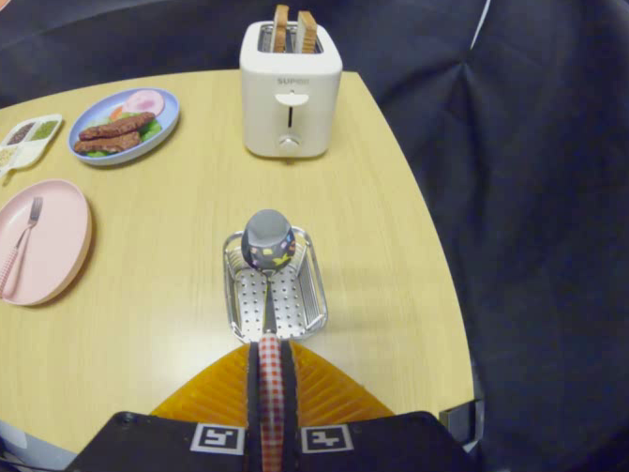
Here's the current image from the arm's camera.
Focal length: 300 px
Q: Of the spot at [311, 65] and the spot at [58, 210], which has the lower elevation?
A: the spot at [58, 210]
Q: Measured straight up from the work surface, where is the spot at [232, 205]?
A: 0.000 m
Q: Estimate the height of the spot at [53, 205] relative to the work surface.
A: 0.016 m
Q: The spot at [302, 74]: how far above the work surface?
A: 0.164 m
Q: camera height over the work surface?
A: 0.318 m
